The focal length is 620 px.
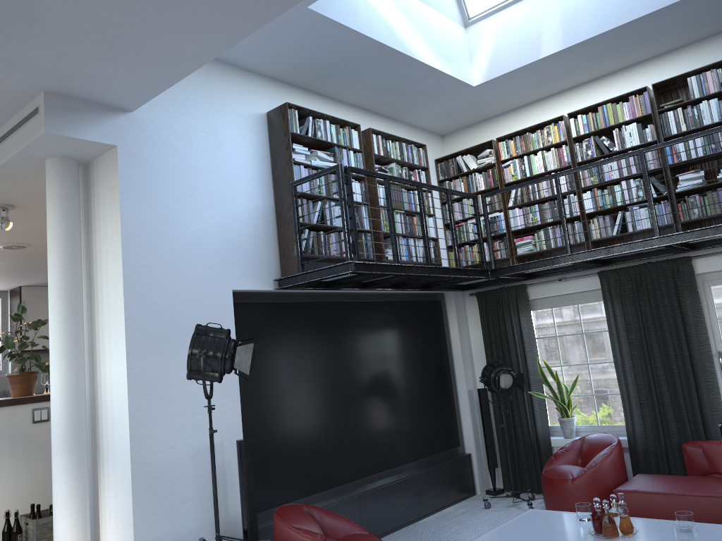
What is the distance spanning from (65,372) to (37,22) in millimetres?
2428

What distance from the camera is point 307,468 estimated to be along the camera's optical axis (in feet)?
18.6

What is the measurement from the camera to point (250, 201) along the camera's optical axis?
5.63 meters

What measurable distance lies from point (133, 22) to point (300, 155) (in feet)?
7.56

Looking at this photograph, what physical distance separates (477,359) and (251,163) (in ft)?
12.8

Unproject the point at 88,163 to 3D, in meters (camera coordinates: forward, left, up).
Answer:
(5.05, 2.20, 0.67)

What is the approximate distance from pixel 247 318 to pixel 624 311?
3904 millimetres

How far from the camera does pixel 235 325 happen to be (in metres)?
5.38

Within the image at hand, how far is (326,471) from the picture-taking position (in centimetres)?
583

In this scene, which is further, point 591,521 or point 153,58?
point 591,521

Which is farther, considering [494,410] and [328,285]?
[494,410]

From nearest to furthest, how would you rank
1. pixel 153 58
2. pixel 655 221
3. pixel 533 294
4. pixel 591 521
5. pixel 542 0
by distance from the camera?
pixel 153 58, pixel 591 521, pixel 655 221, pixel 542 0, pixel 533 294

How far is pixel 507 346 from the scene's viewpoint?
7435mm

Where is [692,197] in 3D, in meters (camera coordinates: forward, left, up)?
(6.06, -3.21, 0.46)

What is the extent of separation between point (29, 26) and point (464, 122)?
17.8 ft

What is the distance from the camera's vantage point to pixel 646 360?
20.9ft

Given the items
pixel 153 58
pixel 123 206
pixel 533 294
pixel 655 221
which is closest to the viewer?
pixel 153 58

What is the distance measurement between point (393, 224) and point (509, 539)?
2.73 metres

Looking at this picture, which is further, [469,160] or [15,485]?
[469,160]

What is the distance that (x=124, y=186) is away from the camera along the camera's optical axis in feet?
15.5

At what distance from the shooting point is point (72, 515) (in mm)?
4388

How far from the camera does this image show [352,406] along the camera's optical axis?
625 cm

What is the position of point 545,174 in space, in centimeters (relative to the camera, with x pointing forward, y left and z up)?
(714, -211, 81)
